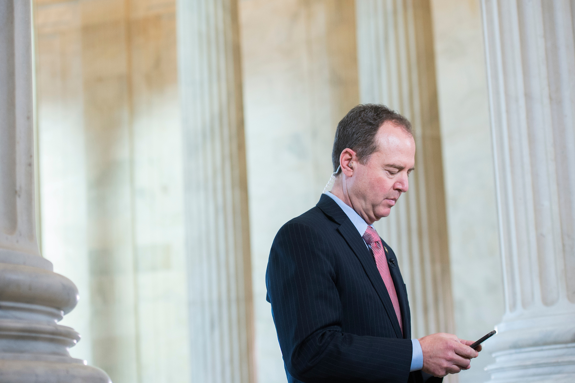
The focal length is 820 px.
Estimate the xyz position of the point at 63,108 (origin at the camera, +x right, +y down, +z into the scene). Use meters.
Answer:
(-6.66, -2.47, 24.20)

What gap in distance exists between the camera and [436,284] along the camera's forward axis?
1397cm

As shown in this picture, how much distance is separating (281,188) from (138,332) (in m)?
5.71

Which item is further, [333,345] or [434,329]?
[434,329]

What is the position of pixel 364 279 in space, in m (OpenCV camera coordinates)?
(0.41, 0.47, 4.46)

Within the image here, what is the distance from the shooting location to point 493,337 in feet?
29.2

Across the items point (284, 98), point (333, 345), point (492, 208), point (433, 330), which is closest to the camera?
point (333, 345)

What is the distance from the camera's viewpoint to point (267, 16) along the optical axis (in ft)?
73.1

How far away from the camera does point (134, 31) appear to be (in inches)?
947

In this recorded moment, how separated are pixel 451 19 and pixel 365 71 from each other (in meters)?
4.94

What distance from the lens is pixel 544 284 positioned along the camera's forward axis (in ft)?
24.8

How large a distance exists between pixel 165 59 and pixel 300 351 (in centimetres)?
2054

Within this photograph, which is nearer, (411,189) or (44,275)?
(44,275)

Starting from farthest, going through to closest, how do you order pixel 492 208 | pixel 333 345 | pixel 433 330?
pixel 492 208
pixel 433 330
pixel 333 345

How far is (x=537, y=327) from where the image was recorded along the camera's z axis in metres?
7.50

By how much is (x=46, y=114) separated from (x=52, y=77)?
1.16 m

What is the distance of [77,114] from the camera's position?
24.0 metres

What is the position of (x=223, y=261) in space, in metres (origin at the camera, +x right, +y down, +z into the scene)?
(-1.27, 1.40, 16.28)

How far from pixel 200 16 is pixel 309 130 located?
484cm

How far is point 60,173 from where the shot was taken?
23.8 m

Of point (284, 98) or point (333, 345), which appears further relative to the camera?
point (284, 98)

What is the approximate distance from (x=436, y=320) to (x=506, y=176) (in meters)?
6.35

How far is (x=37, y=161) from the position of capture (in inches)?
782
